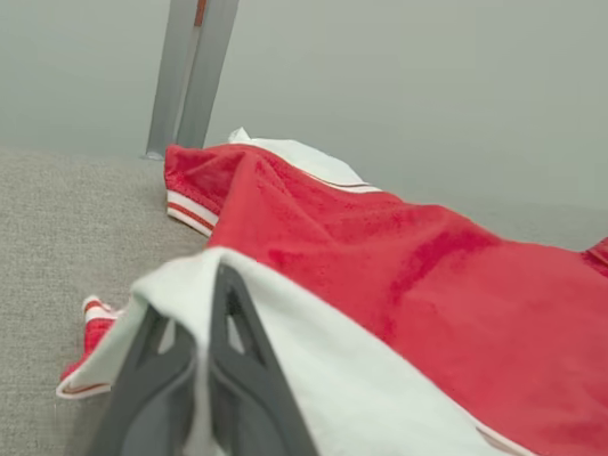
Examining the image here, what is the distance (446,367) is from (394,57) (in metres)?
0.589

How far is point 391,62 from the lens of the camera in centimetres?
78.5

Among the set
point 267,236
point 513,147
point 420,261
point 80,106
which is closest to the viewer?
point 267,236

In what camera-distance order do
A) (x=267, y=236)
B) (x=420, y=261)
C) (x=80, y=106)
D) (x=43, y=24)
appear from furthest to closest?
(x=80, y=106) > (x=43, y=24) > (x=420, y=261) > (x=267, y=236)

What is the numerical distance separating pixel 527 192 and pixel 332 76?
0.436 m

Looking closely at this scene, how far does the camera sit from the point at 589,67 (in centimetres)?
91.4

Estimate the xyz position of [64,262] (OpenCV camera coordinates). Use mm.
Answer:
(-120, 17, 264)

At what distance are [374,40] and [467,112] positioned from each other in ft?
0.656

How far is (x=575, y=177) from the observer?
1.039 meters

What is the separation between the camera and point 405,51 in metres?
0.783

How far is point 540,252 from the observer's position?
408 mm

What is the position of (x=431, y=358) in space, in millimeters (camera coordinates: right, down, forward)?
(58, 61, 273)

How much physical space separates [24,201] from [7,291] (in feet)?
0.287

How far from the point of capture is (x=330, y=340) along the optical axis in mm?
122

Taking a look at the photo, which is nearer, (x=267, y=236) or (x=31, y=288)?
(x=31, y=288)

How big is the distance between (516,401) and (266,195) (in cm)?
15.4

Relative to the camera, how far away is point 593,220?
1.929ft

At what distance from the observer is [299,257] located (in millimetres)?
285

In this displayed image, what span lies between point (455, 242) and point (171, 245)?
0.545ft

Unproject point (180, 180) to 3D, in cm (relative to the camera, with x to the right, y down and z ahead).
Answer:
(-7.5, -2.9, 33.5)

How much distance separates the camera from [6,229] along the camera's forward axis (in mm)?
272

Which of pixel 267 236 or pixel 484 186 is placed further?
pixel 484 186
